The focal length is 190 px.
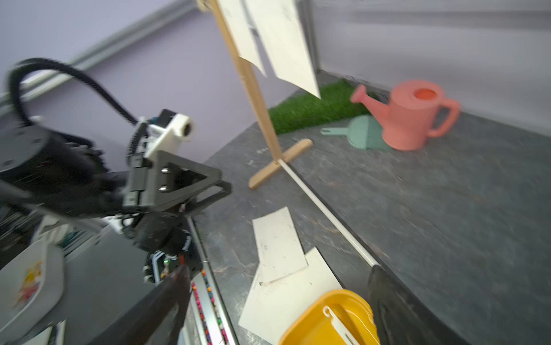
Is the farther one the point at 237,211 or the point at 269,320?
the point at 237,211

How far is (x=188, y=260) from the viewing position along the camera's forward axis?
0.472 metres

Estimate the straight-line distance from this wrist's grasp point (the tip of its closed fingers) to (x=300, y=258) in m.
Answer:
0.328

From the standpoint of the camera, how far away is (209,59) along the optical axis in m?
0.635

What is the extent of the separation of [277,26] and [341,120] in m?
0.455

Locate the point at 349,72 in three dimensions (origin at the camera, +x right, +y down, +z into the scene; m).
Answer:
(0.280, -0.341, 0.748)

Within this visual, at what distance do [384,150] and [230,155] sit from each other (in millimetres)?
473

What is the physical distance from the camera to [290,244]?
421 mm

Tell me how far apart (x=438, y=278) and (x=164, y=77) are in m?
0.787

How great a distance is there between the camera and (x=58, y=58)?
1.523 feet

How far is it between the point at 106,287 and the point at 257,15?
2.260 feet

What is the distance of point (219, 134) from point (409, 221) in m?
0.658

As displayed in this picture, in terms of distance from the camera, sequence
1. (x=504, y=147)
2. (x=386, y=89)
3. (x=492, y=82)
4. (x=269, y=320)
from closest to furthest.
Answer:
(x=269, y=320) < (x=504, y=147) < (x=492, y=82) < (x=386, y=89)

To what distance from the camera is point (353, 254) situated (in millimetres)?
373

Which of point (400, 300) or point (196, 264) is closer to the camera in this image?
point (400, 300)

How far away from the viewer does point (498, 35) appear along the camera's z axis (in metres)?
0.388

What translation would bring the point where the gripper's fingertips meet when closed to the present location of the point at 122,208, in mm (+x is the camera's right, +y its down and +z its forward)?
(-192, -4, 144)

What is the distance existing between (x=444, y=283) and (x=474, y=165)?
9.54 inches

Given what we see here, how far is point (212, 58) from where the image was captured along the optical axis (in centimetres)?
63.7

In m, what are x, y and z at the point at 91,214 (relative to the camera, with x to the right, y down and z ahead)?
(-0.228, 0.054, 0.237)

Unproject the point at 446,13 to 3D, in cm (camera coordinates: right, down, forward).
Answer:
(37.9, -32.0, 43.0)

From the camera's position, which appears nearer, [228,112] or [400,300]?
[400,300]

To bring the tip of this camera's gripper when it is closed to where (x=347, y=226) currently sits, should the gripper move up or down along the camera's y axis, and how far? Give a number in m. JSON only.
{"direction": "down", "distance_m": 0.064}

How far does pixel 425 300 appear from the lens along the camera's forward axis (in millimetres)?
303

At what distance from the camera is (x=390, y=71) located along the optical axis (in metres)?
0.612

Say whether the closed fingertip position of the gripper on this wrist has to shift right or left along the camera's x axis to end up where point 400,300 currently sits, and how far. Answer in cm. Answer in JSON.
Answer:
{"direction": "right", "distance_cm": 4.7}

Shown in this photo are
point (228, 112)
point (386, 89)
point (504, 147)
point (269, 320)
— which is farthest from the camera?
point (228, 112)
